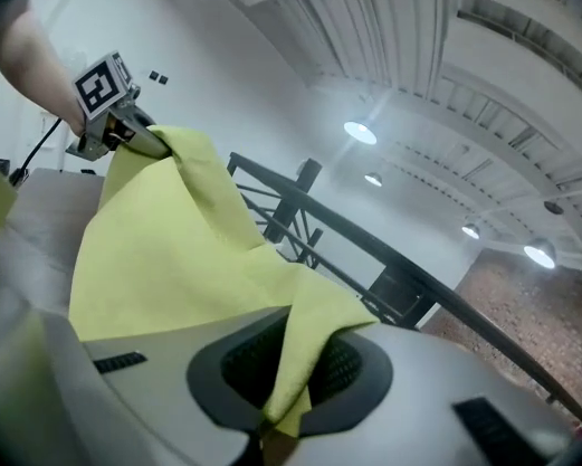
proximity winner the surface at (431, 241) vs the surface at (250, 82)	The surface at (250, 82).
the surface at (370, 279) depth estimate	5.53 meters.
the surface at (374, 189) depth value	5.24 meters.
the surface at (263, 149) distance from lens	2.87 meters.
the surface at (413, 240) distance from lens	4.75 meters.
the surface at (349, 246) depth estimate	5.73 meters.
